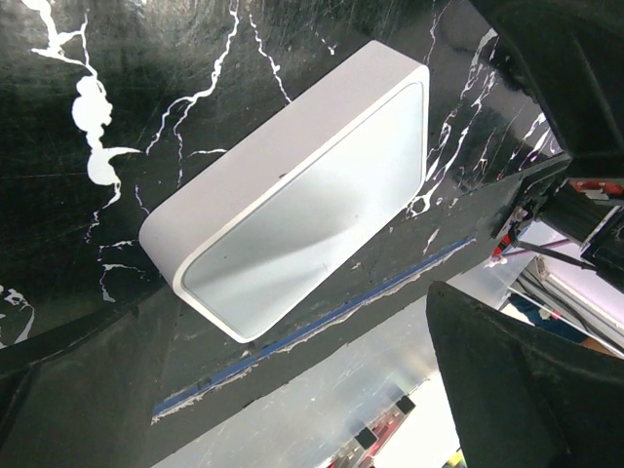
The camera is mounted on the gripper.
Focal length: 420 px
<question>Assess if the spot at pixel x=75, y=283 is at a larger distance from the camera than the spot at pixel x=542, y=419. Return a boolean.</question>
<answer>True</answer>
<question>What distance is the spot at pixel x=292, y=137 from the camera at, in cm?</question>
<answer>13 centimetres.</answer>
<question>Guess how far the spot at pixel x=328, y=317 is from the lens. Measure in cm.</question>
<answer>27 centimetres.</answer>
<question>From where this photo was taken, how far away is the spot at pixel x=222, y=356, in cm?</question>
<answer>21 centimetres.</answer>
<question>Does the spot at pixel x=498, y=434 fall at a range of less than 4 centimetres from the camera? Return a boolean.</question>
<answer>False</answer>
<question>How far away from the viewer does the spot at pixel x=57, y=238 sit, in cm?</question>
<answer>11 centimetres.</answer>
